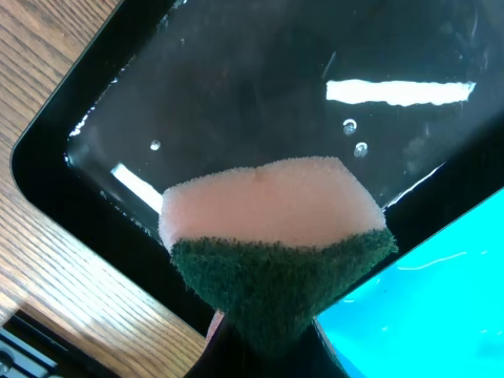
Looking at the picture, what's the actual width of the green-and-cream sponge?
The true width of the green-and-cream sponge is 47 mm.
How far from the camera would you say the green-and-cream sponge is?
The z-distance from the camera to the green-and-cream sponge is 69 mm.
